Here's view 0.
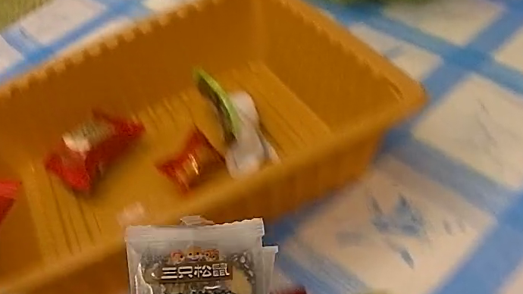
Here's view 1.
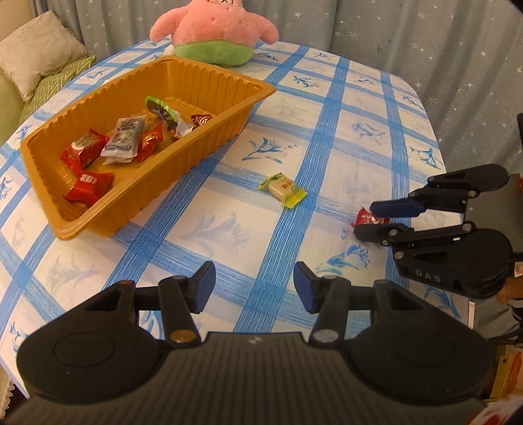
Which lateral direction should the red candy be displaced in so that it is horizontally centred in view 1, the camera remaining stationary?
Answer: Right.
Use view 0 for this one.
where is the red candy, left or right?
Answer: Left.
